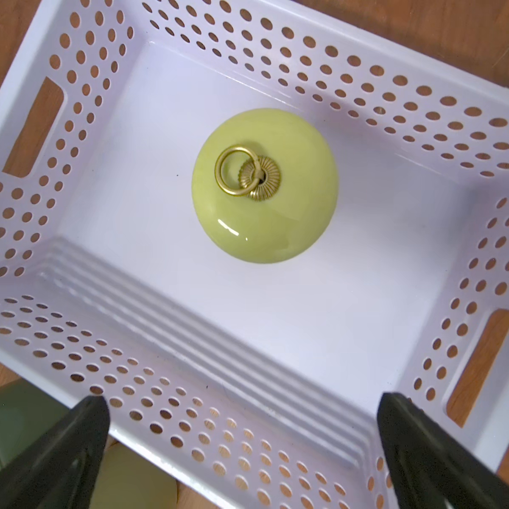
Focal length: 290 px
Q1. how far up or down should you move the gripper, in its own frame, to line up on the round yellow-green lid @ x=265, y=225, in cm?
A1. up 3.2 centimetres

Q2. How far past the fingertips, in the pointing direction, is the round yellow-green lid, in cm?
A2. 7.7 centimetres

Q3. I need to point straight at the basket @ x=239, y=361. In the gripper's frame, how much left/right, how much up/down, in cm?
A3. left 0.6 centimetres, down 9.3 centimetres

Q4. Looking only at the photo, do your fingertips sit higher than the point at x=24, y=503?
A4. yes

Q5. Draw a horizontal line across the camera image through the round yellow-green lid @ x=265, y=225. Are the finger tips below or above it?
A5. below

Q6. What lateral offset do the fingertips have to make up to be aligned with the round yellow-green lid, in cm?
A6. right 0.9 centimetres

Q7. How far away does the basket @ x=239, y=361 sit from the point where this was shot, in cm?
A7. 23.4 centimetres

